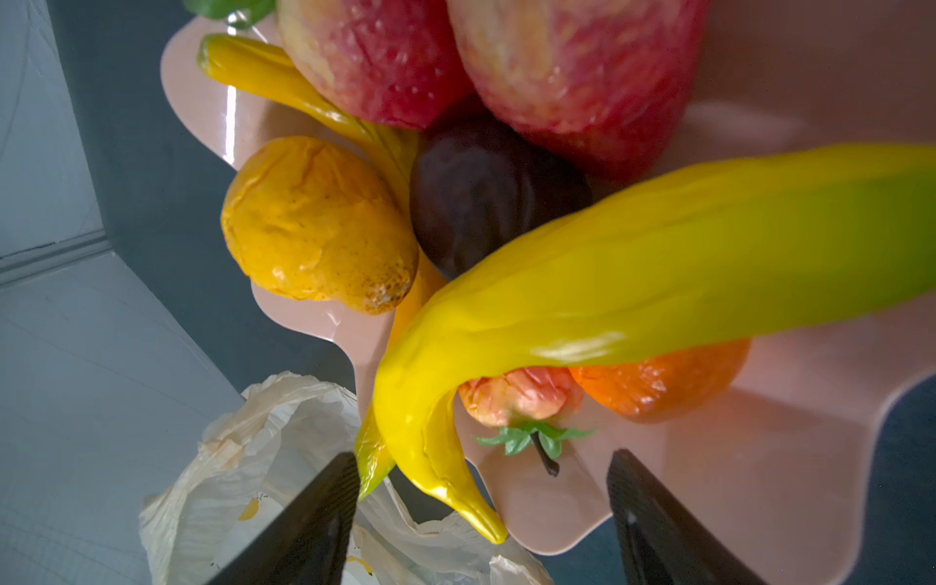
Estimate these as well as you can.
need to line up on the pink dish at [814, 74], how much each way
I need it in centimeters. Say it as you would aloud. right by seven centimetres and up by nine centimetres
